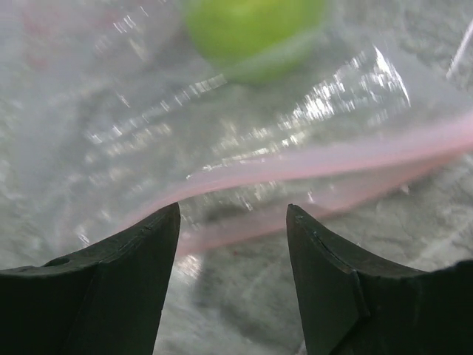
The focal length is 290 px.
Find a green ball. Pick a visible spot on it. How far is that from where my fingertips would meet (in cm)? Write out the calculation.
Where the fingertips would meet: at (231, 212), depth ≈ 14.9 cm
Green ball: at (255, 40), depth ≈ 19.0 cm
Forward = object depth - fingertip depth = 19.0 - 14.9 = 4.1 cm
Right of the fingertips ≈ 1.4 cm
Down from the fingertips ≈ -10.7 cm
Straight-line distance = √(forward² + right² + down²) = √(4.1² + 1.4² + (-10.7)²) = 11.5 cm
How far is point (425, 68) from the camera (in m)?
0.184
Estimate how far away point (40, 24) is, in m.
0.230
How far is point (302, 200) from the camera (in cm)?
17.8
